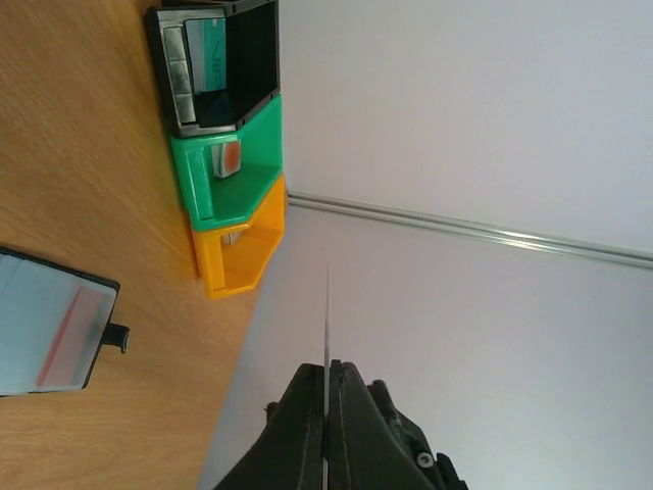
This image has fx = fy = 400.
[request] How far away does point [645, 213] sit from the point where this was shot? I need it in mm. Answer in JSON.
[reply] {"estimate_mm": 740}
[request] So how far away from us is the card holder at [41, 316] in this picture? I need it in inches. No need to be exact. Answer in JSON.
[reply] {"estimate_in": 12}
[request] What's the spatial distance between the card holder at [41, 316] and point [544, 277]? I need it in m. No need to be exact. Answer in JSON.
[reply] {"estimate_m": 0.90}
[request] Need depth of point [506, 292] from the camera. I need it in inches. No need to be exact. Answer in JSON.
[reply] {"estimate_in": 34}
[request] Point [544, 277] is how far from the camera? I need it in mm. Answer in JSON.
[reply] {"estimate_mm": 872}
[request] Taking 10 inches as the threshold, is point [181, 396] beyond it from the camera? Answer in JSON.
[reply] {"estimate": true}
